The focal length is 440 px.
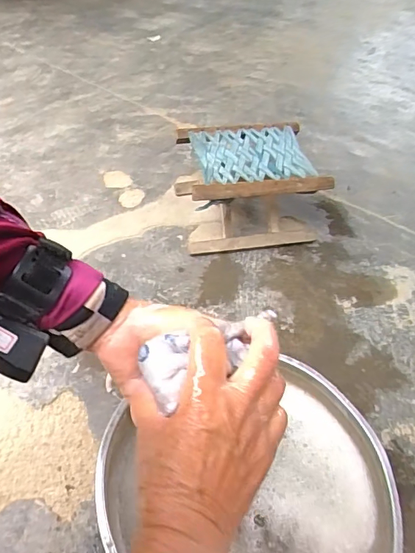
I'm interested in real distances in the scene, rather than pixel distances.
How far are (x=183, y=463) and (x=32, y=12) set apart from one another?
2.357 meters

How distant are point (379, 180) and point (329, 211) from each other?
0.708 feet

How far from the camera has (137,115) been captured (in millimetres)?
1357

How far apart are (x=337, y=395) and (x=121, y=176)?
78.9 cm

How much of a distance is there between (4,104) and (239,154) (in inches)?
36.40

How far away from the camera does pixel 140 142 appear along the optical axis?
1241 mm

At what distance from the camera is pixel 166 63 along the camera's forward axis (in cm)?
163.7

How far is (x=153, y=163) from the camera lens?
1.181 metres

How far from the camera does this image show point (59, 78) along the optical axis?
5.067 ft

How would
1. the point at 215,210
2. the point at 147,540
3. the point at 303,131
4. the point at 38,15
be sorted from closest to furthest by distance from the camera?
the point at 147,540
the point at 215,210
the point at 303,131
the point at 38,15

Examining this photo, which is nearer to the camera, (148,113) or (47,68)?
(148,113)

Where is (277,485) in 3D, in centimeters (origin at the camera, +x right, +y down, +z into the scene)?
(9.3, 28.0, 58.7)

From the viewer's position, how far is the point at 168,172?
116.3 cm

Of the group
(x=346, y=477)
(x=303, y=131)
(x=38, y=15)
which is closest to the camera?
(x=346, y=477)

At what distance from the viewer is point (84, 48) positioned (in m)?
1.745

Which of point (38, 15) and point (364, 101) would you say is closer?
point (364, 101)

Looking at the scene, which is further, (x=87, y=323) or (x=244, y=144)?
(x=244, y=144)

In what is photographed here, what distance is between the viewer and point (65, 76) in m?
1.543

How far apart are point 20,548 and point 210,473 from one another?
497mm

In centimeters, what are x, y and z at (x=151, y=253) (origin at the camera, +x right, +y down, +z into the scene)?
(-12.3, -5.1, 95.8)

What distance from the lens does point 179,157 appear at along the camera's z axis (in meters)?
1.215

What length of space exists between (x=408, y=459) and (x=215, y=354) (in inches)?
21.88

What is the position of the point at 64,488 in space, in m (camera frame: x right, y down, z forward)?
(-0.206, 0.306, 0.633)
